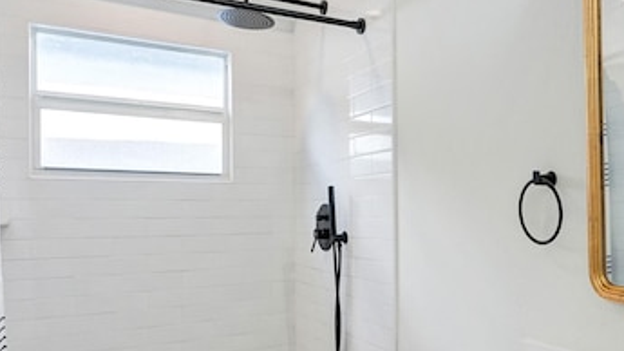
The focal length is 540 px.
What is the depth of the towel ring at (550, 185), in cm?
138.2
